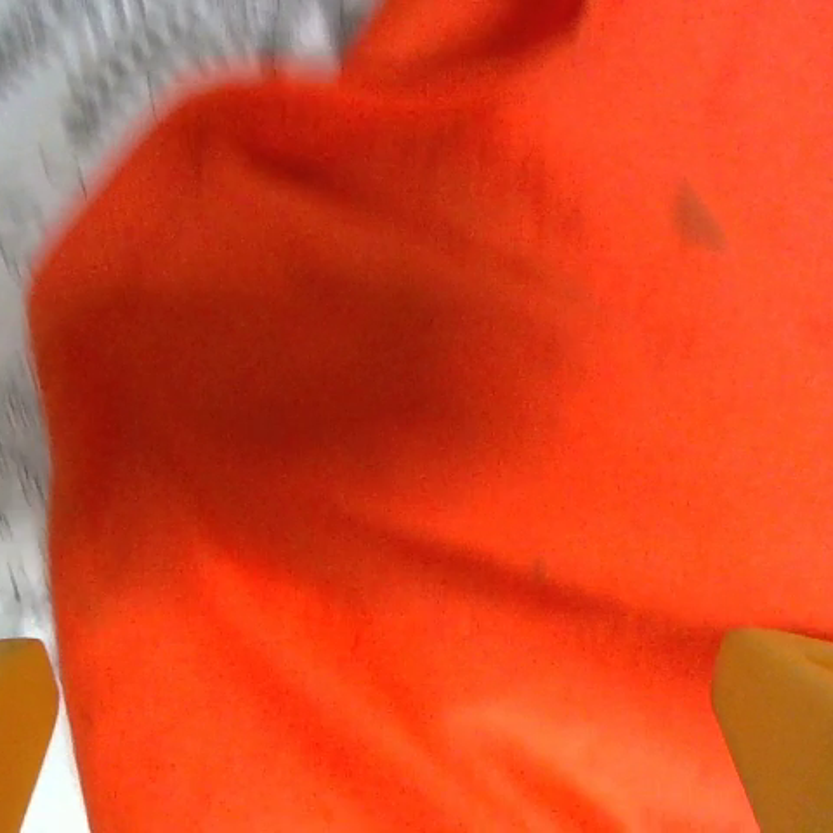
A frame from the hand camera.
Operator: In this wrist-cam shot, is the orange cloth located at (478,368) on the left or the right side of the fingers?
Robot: Right
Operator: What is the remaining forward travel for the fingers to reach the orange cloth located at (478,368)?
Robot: 8.2 cm
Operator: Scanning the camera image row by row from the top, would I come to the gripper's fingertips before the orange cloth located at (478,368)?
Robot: No
